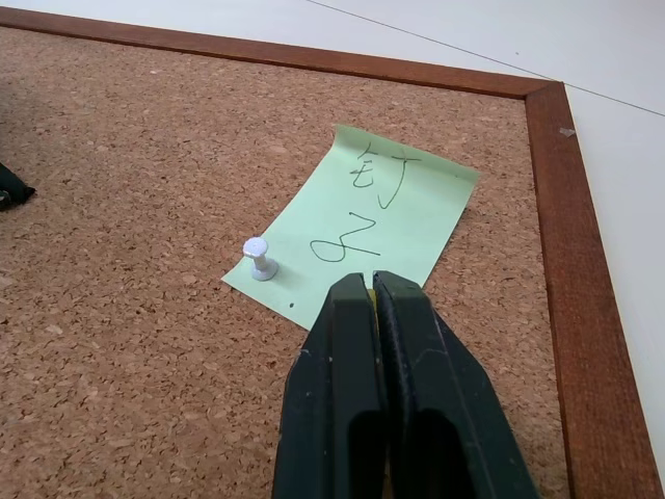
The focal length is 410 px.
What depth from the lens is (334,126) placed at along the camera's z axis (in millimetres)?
167

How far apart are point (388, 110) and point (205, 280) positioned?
0.11 m

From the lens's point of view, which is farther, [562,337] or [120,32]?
[120,32]

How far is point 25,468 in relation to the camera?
0.09 metres

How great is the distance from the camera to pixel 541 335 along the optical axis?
109 millimetres

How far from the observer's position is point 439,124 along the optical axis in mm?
170

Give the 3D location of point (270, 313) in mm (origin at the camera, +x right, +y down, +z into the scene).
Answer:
(-15, 17, 111)

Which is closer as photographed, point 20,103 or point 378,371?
point 378,371

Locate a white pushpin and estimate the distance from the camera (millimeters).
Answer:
(258, 258), 110 millimeters

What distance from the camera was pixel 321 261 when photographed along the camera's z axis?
0.402 feet

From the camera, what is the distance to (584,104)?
0.21m

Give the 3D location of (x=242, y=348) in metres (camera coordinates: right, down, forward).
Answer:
(-0.021, 0.026, 0.105)

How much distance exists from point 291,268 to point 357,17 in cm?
22.2

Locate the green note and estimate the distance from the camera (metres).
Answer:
[364, 212], 0.135 metres

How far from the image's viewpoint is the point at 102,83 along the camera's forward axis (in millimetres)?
185

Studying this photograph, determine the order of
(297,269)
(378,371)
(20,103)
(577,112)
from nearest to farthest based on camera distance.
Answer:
1. (378,371)
2. (297,269)
3. (20,103)
4. (577,112)

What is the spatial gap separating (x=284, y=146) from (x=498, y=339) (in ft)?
0.34

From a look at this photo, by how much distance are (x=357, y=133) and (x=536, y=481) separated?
0.12 meters

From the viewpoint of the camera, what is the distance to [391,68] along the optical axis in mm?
195
